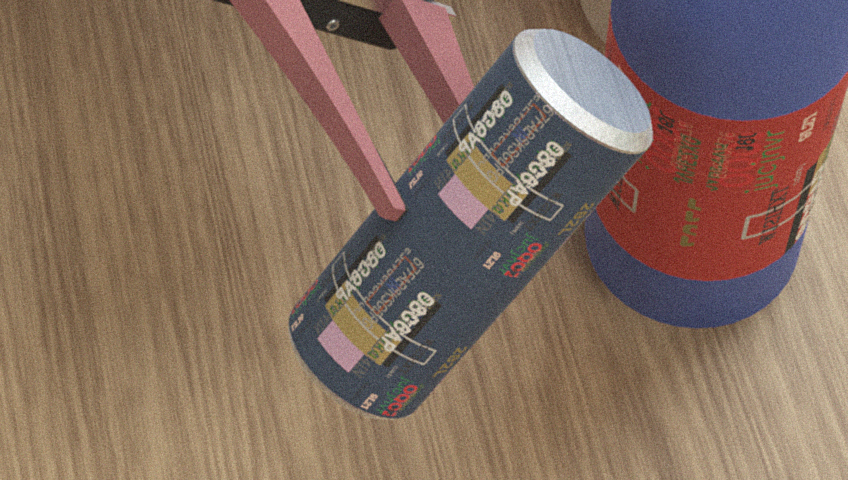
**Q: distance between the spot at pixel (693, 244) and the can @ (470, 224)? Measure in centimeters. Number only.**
18.0

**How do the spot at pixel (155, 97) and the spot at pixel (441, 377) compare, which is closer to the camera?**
spot at pixel (441, 377)

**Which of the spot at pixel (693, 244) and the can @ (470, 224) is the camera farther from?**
spot at pixel (693, 244)

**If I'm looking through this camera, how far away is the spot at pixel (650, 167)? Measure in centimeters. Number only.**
83.5

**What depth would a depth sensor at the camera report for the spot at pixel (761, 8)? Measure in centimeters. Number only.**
73.2

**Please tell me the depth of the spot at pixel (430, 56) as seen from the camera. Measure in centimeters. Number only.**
80.5

